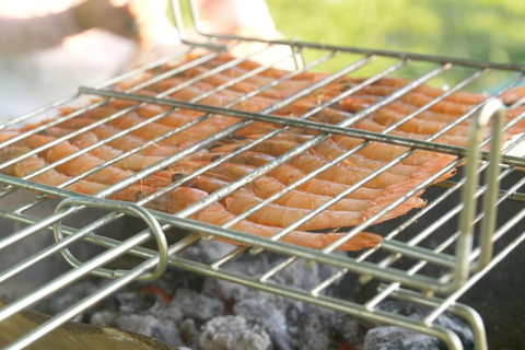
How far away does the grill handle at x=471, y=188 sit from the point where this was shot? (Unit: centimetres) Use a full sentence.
The grill handle at x=471, y=188 appears at a camera distance of 59.4 centimetres.

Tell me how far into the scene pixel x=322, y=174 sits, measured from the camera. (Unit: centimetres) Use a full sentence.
Pixel x=322, y=174 appears at a camera distance of 81.9 centimetres.

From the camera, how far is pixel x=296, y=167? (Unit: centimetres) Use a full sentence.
The camera sees pixel x=296, y=167 at a depth of 83.2 centimetres.

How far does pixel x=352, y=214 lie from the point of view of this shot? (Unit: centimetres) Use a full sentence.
The distance from the camera to pixel x=352, y=214 is 75.9 centimetres.

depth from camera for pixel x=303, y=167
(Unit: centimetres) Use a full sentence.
The distance from the camera to pixel x=303, y=167 is 83.0 centimetres.

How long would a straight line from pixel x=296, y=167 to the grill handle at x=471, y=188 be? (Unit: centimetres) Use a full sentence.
The segment joining pixel x=296, y=167 and the grill handle at x=471, y=188 has a length of 25.5 centimetres.

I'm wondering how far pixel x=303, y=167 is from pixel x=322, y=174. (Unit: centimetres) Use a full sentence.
The distance from pixel x=322, y=174 to pixel x=303, y=167 is 1.8 centimetres.

